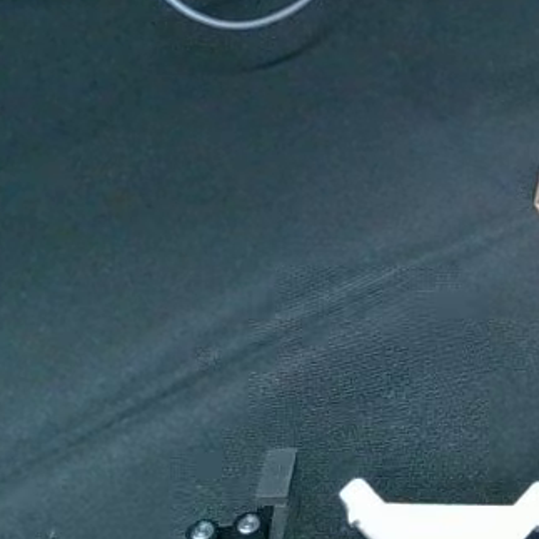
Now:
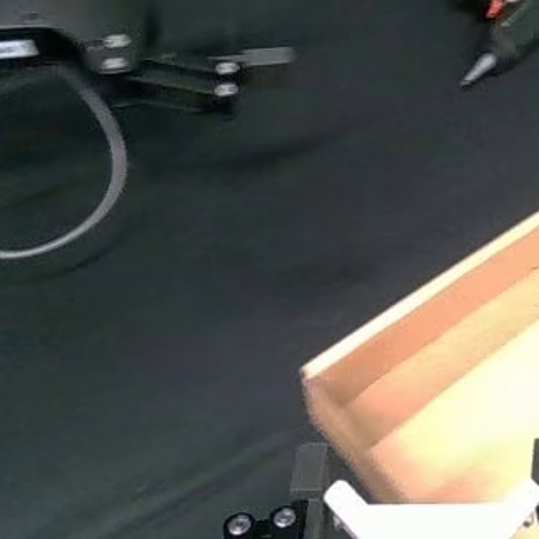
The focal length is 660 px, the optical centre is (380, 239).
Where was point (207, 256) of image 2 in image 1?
[408, 57]
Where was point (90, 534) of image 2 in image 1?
[311, 298]
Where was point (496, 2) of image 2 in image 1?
out of view
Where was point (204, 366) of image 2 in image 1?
[414, 156]
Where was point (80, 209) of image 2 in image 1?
[274, 10]
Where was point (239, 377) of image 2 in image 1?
[452, 169]
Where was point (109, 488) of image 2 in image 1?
[326, 258]
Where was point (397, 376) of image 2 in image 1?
out of view
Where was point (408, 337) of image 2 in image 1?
out of view
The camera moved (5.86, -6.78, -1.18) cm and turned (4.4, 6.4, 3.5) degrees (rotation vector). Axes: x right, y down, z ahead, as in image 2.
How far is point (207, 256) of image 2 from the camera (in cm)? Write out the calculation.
Same point in image 1: (408, 57)
Lens distortion: small
Without the rotation = (408, 57) rotated by (-4.4, -6.4, -3.5) degrees = (325, 111)
Parallax in y = 111 - 256 = -145 px
Pixels from centre = 111 - 239 = -128 px
Depth = (focal length * move down - pixels from centre * move ahead) / parallax = (660 * (-6.78) - (-128) * (-1.18)) / (-145) = (-4474.8 - 151.04) / (-145) = -4625.84 / (-145) = 31.9 cm
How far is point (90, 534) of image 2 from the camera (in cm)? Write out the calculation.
Same point in image 1: (311, 298)
Lens distortion: small
Without the rotation = (311, 298) rotated by (-4.4, -6.4, -3.5) degrees = (240, 358)
Parallax in y = 358 - 534 = -176 px
Pixels from centre = 358 - 239 = 119 px
Depth = (focal length * move down - pixels from centre * move ahead) / parallax = (660 * (-6.78) - 119 * (-1.18)) / (-176) = (-4474.8 - (-140.42)) / (-176) = -4334.38 / (-176) = 24.6 cm
